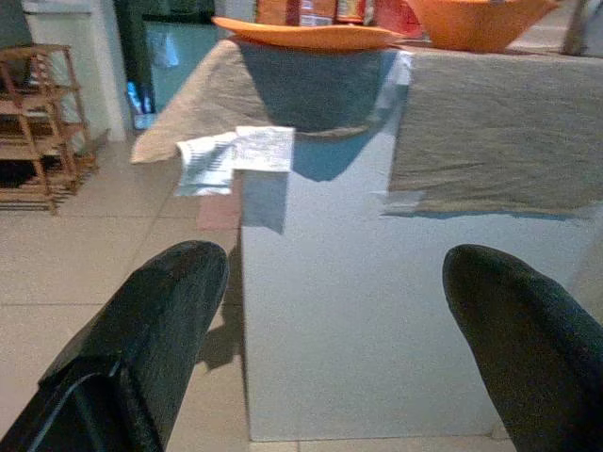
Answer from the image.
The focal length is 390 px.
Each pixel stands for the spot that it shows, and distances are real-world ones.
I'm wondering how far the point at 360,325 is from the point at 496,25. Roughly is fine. 19 inches.
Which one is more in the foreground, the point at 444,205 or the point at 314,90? The point at 314,90.
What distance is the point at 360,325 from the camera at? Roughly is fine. 27 inches.
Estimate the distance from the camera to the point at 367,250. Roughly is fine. 23 inches.
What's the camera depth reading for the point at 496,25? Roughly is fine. 18 inches.
